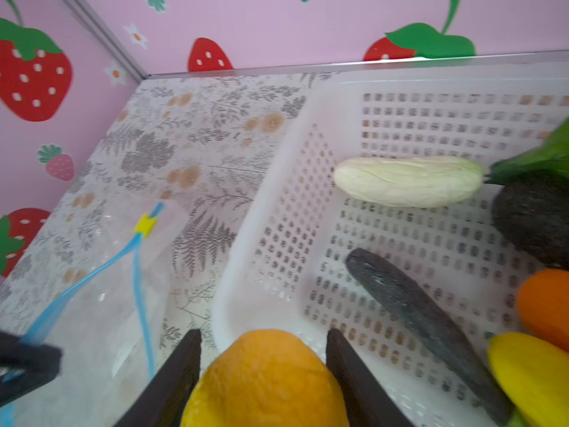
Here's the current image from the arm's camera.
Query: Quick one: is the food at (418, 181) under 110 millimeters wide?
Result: yes
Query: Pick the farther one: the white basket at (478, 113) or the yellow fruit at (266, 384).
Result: the white basket
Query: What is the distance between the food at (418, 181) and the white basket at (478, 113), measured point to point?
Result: 67 millimeters
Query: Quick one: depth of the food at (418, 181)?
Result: 226 millimeters
